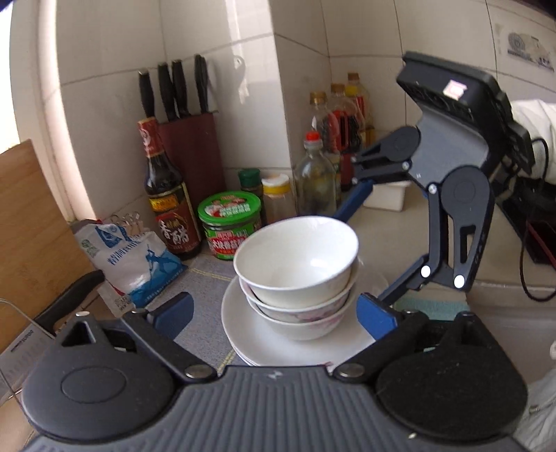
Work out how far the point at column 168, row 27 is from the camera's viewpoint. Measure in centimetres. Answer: Close to 39.0 cm.
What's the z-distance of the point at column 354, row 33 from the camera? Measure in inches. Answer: 23.1 in.
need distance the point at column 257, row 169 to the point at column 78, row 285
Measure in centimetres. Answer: I get 36.1 cm.
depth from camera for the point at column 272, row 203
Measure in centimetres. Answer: Its depth is about 44.7 cm.
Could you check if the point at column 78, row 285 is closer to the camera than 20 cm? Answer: No
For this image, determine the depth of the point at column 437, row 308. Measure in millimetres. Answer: That's 267 mm.
